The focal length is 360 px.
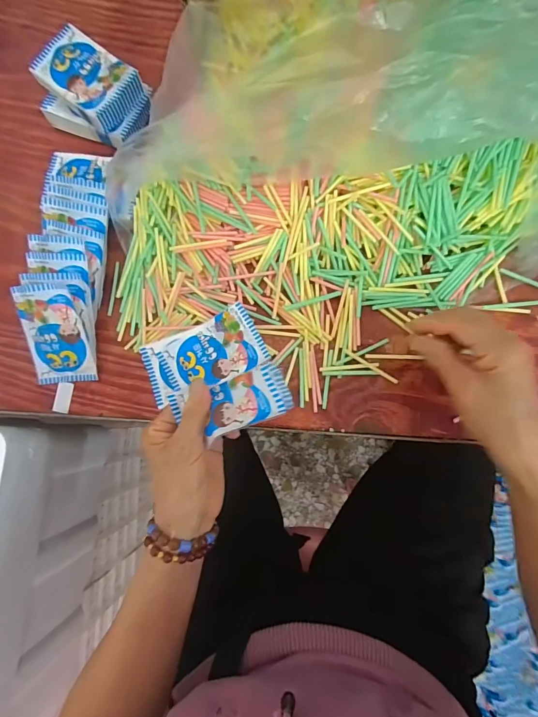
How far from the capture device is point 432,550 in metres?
0.446

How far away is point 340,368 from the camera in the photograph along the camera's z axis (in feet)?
1.219

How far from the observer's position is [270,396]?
270mm

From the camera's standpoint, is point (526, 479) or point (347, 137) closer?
point (526, 479)

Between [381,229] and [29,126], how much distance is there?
0.438m

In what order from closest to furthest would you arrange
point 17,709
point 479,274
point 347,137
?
point 347,137
point 479,274
point 17,709

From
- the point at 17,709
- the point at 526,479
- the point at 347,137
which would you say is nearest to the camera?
the point at 526,479

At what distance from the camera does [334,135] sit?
0.344 metres

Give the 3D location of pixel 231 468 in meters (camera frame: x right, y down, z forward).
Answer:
(-0.054, 0.158, 0.520)

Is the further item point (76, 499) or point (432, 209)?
point (76, 499)

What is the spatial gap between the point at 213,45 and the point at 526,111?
0.281 meters

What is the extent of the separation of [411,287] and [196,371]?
0.792ft

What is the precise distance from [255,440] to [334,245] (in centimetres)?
70.3

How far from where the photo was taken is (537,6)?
0.253m

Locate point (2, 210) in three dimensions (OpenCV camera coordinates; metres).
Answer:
(-0.317, -0.176, 0.432)

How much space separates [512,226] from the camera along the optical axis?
361 millimetres

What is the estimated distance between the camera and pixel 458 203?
1.164 feet

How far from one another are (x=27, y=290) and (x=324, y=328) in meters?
0.301

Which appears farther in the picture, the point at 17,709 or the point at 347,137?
the point at 17,709

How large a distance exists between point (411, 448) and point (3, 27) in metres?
0.762

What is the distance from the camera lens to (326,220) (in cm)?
37.6

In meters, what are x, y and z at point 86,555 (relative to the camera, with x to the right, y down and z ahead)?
(-0.271, 0.293, 0.541)

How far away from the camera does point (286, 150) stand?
35.7cm
